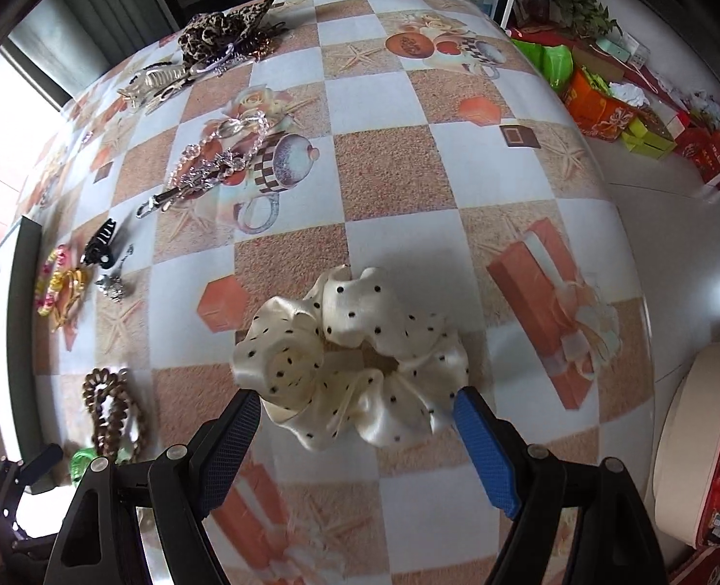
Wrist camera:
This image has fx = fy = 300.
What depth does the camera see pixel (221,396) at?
140 mm
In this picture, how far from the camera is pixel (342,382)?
124 mm
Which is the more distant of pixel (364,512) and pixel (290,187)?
pixel (290,187)
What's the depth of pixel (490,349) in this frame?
136 mm
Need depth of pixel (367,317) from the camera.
110 mm
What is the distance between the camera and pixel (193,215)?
167 mm
